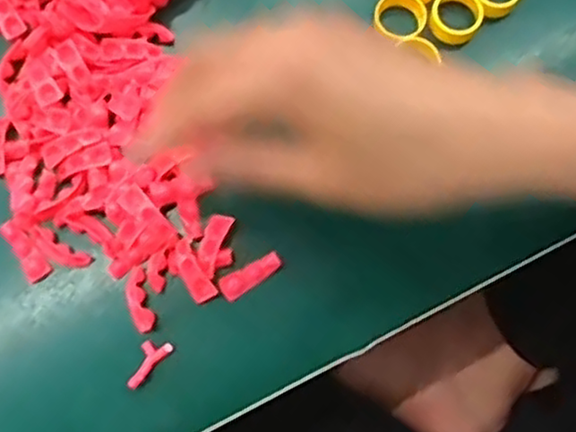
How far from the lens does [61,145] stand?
319 millimetres

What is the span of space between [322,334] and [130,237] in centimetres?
10.0

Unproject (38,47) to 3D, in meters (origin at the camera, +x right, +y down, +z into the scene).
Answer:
(-0.122, -0.083, 0.328)

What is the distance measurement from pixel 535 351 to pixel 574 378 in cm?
3.2

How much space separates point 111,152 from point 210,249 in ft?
0.215

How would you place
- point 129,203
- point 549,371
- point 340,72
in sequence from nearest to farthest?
1. point 340,72
2. point 129,203
3. point 549,371

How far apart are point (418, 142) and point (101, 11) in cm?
18.5

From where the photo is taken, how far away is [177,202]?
0.313 m

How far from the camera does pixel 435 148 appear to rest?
0.223m

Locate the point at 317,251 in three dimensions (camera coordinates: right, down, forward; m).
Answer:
(0.014, 0.016, 0.320)

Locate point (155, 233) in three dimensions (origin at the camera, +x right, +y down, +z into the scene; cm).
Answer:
(-6.0, 0.7, 30.7)

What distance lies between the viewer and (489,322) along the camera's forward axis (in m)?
0.487

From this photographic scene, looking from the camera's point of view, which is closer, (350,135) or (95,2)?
(350,135)

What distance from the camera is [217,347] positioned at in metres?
0.314

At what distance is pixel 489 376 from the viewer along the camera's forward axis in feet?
1.579

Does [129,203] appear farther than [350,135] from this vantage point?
Yes

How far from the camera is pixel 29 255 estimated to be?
316 mm

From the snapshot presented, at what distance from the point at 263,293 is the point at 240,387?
44 mm

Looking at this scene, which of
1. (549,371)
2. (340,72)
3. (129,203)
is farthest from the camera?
(549,371)

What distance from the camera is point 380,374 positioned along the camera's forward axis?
0.491 meters

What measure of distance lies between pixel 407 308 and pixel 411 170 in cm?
10.8

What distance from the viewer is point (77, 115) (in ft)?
1.044

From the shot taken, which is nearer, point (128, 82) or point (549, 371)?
point (128, 82)
